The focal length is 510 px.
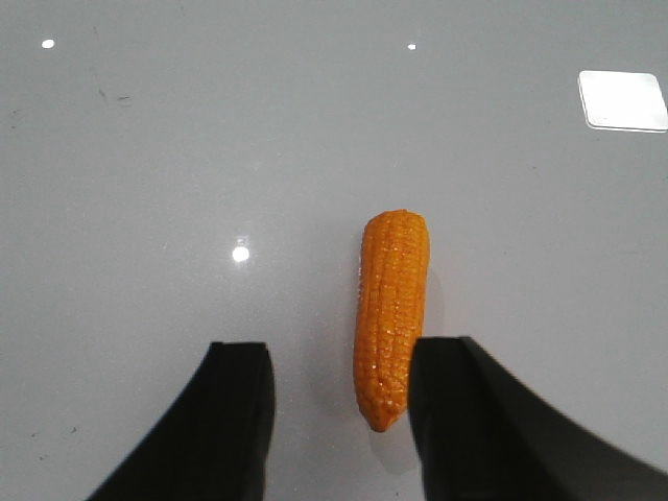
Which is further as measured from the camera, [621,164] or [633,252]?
[621,164]

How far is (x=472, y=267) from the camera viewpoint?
1.168 ft

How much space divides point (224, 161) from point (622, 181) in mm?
308

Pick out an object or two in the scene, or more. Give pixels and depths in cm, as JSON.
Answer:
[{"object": "corn", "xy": [390, 312], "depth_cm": 29.5}]

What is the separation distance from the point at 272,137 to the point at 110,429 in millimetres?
246

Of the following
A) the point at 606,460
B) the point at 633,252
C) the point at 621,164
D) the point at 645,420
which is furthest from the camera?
the point at 621,164

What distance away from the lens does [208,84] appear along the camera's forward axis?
464 millimetres

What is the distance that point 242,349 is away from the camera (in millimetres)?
105

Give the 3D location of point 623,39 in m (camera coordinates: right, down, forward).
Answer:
(0.273, -0.186, 0.483)

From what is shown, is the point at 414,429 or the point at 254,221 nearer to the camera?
the point at 414,429

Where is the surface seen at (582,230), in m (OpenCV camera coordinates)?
(0.180, -0.006, 0.370)

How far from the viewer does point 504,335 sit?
0.329 metres

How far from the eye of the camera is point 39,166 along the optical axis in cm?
41.6

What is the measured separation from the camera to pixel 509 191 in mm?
391

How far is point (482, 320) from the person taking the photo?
335 millimetres

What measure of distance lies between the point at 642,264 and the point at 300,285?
0.769ft

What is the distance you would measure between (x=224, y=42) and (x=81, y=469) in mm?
379

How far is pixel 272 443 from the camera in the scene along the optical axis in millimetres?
298
